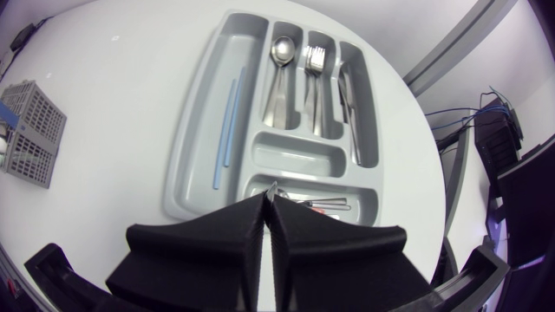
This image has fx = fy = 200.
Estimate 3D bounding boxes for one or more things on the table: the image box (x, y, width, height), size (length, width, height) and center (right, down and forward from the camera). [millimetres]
- gray cutlery tray: [164, 10, 219, 216], [354, 290, 54], [24, -78, 285] mm

